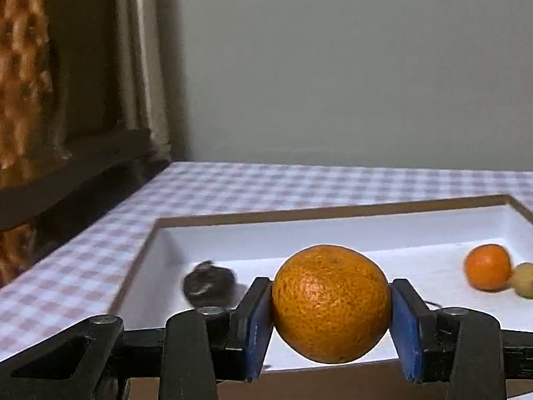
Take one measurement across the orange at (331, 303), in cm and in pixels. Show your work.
Actual size ~ 3.6 cm
Edges: (331, 245), (331, 363)
Size in the image = 363 - 245 = 118 px
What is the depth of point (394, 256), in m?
0.434
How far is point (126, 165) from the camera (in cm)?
70.8
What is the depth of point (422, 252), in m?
0.436
